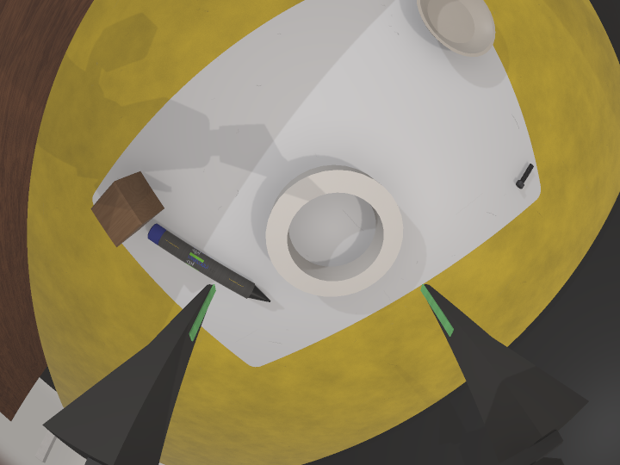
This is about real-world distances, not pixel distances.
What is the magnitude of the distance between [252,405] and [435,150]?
424 millimetres

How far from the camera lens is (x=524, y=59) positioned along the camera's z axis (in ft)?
0.492

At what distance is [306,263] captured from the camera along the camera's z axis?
0.729 ft

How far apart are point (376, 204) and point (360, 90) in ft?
0.294

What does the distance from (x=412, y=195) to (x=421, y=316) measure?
147mm

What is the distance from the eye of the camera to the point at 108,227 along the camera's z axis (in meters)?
0.167

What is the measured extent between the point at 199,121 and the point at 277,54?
0.081 m

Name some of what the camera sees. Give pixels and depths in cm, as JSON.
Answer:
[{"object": "marker", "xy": [205, 263], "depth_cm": 21.2}, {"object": "cube", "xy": [127, 207], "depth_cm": 16.1}, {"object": "bolt", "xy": [524, 176], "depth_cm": 19.4}, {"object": "bowl", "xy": [460, 24], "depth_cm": 14.1}]

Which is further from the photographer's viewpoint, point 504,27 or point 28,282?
point 28,282

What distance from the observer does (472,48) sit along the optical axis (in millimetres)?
145

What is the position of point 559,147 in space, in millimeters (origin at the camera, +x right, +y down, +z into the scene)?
(293, -100, 185)

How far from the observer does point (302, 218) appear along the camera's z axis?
0.214m

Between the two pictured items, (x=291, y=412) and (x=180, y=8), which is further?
(x=291, y=412)

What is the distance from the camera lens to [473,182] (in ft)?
0.666

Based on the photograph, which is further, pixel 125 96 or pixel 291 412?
pixel 291 412

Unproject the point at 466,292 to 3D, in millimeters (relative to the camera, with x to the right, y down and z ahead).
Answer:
(183, 70, 255)

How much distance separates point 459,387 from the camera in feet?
1.437

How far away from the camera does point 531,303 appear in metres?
0.277
